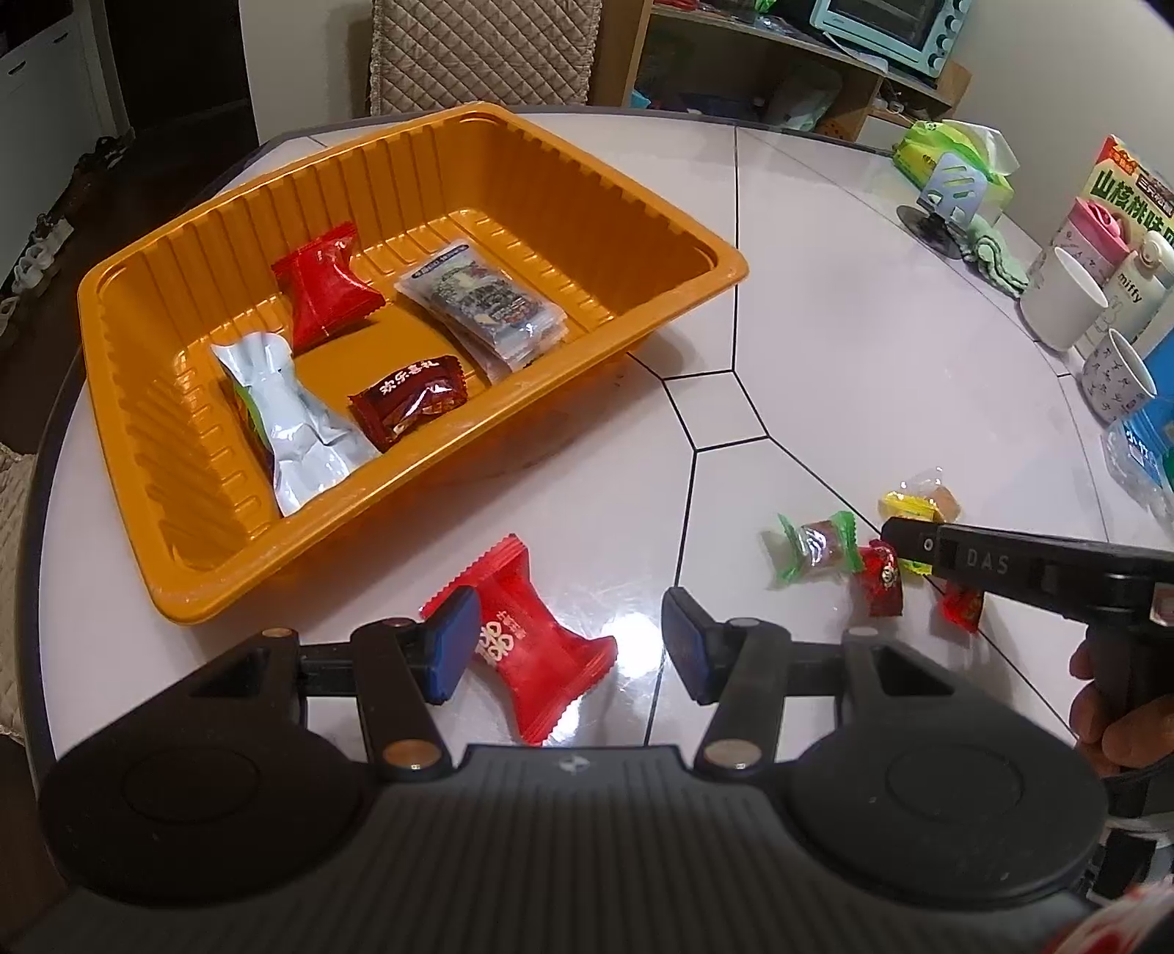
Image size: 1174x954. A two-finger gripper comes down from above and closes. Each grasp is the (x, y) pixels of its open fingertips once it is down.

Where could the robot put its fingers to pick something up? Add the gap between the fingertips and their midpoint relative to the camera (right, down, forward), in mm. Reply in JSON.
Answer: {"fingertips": [[804, 624], [813, 481]], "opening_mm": 76, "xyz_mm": [110, 39, 236]}

